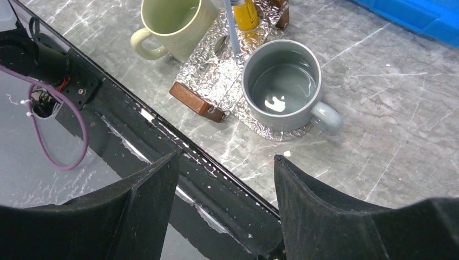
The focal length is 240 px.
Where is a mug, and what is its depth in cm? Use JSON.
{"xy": [177, 20], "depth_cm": 38.7}
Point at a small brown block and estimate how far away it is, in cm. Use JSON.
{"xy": [204, 109], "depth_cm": 29.8}
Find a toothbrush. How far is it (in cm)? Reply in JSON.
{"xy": [235, 40], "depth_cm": 27.8}
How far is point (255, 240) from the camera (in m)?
0.334
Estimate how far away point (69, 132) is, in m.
0.441
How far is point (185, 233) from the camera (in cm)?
36.0
